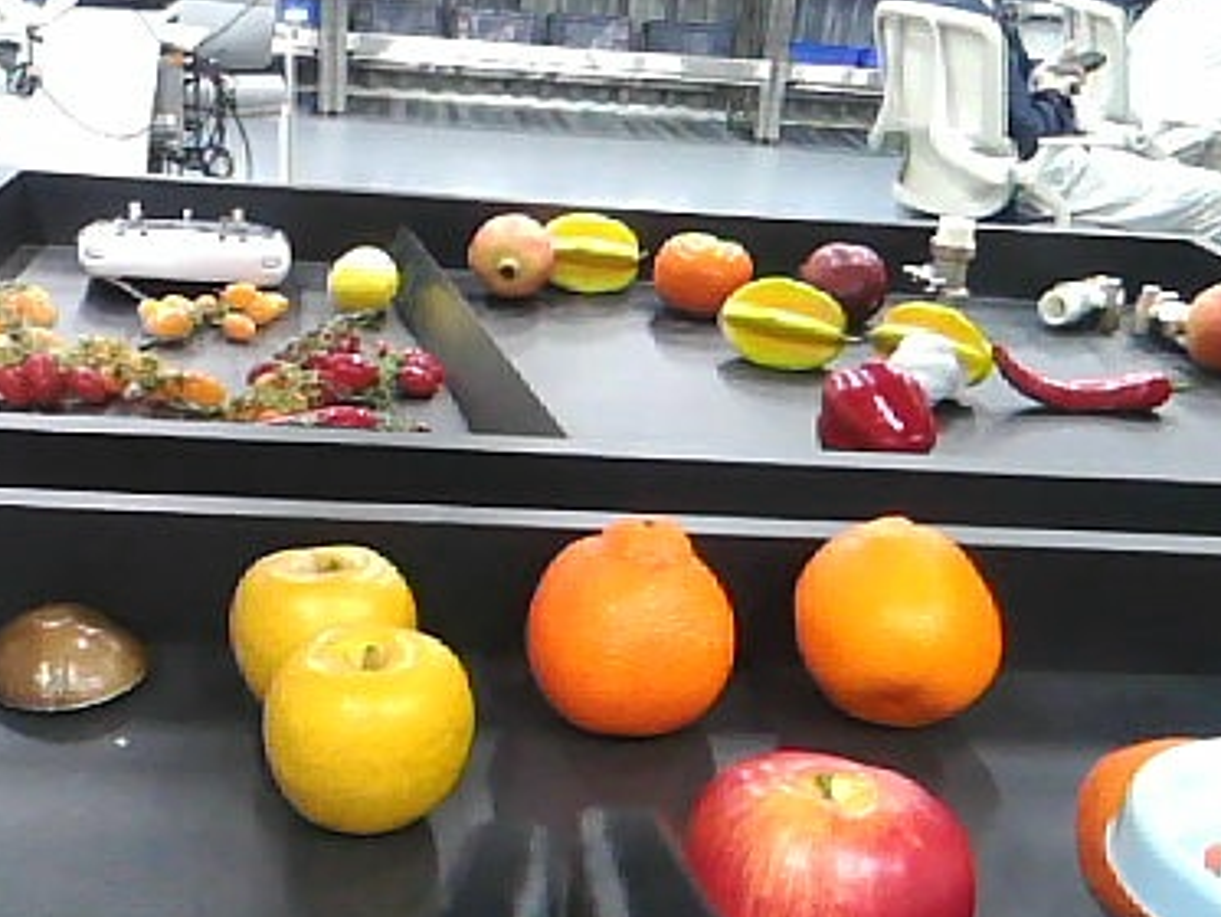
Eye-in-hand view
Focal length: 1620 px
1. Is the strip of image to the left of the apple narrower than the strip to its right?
no
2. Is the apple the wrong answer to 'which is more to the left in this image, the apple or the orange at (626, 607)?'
yes
